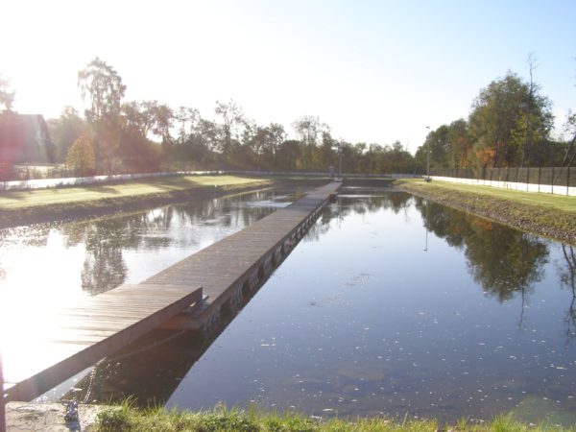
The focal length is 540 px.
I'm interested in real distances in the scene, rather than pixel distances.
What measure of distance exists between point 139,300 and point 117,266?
6.49 m

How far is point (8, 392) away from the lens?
15.3ft

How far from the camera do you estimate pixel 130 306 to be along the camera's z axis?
7926 millimetres

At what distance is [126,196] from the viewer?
34.5 metres

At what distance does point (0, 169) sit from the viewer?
1373 inches

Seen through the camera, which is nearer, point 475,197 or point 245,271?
point 245,271

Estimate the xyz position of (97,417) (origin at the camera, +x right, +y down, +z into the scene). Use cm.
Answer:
(-169, 179, 484)

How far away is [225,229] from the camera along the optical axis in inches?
898

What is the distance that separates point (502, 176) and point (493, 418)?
43673 mm

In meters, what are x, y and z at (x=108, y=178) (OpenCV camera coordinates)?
(-15.56, -3.28, 47.00)

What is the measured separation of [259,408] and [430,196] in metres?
43.7

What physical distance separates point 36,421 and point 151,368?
299 cm

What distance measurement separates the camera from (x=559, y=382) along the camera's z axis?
706 centimetres

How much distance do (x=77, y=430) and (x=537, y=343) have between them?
23.2 feet

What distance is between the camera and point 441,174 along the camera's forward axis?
7306 centimetres

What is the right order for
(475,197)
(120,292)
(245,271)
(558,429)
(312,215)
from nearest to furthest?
(558,429)
(120,292)
(245,271)
(312,215)
(475,197)

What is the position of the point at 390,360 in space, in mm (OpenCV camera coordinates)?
(1469, 2076, 7812)

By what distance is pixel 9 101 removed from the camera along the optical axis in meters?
42.5

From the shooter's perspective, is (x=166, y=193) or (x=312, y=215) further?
(x=166, y=193)

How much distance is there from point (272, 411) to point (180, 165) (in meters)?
76.0

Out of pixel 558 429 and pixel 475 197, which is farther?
pixel 475 197

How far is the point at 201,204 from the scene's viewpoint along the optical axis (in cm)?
3797

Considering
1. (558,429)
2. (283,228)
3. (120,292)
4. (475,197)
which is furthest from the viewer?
(475,197)
